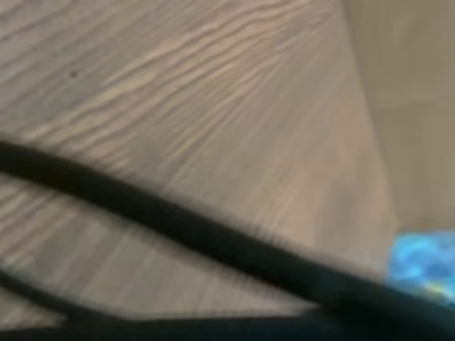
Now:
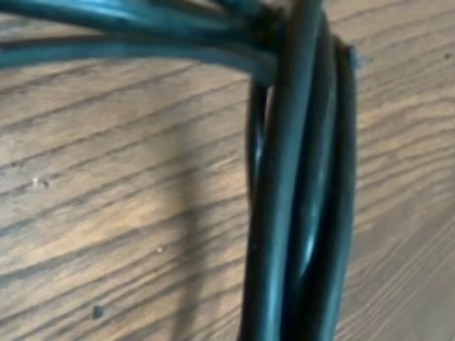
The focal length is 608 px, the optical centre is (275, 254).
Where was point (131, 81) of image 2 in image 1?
out of view
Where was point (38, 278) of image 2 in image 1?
out of view
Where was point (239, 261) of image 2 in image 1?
out of view
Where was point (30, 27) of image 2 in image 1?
out of view
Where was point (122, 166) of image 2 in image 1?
out of view
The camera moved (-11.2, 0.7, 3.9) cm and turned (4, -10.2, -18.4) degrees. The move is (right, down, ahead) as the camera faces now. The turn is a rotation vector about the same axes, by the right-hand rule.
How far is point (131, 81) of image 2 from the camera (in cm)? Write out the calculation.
Match in image 1: out of view, so can't triangulate
Estimated depth ≈ 16.8 cm
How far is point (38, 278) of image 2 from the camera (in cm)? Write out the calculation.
Match in image 1: out of view, so can't triangulate
Estimated depth ≈ 15.4 cm
